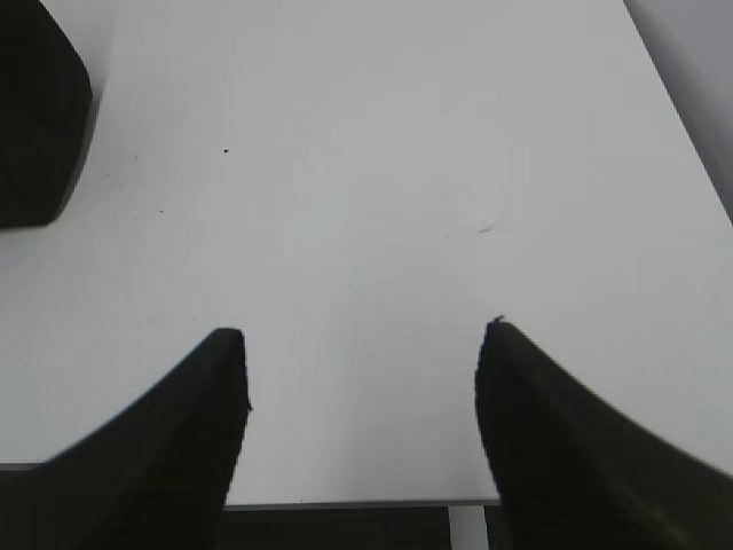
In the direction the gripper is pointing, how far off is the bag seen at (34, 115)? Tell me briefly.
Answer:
The gripper's remaining advance to be level with the bag seen at (34, 115) is 0.309m.
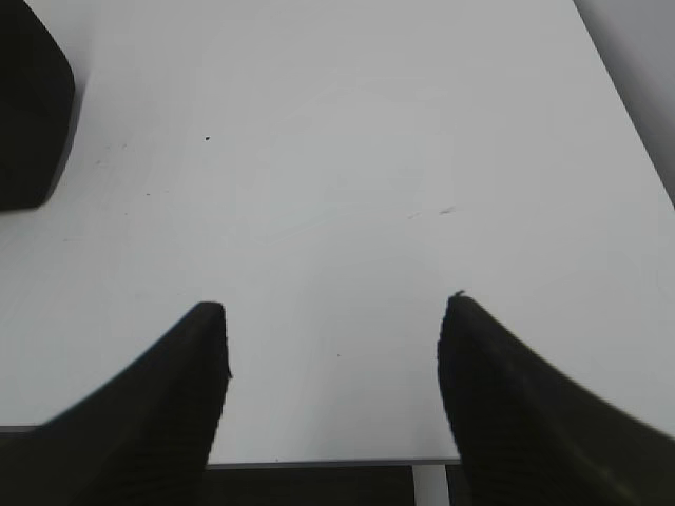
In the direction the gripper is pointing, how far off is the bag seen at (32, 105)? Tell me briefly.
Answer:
The gripper's remaining advance to be level with the bag seen at (32, 105) is 0.314m.
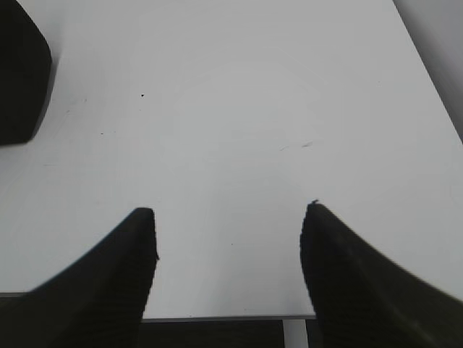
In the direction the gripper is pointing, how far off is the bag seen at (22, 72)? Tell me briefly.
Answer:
The gripper's remaining advance to be level with the bag seen at (22, 72) is 0.315m.
